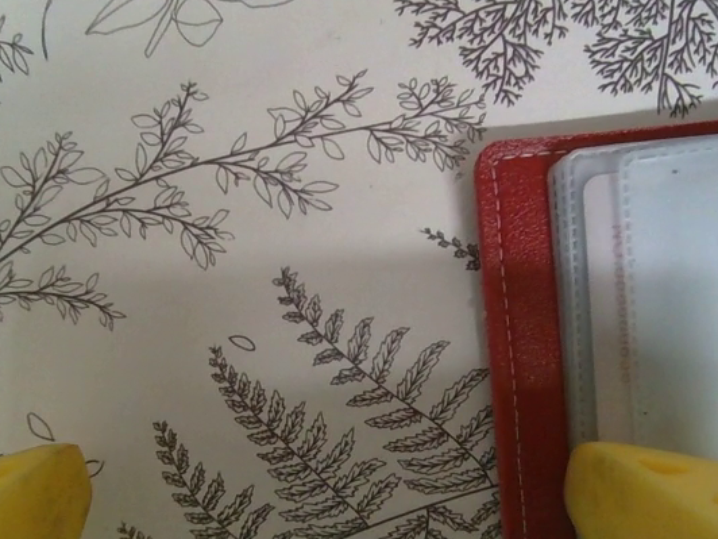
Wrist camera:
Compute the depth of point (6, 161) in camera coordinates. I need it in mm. Relative to the camera, point (6, 161) sits at a depth of 99 millimetres.
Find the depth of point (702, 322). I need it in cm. Point (702, 322) is at a depth of 9.8 centimetres.
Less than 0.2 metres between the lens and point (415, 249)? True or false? True.
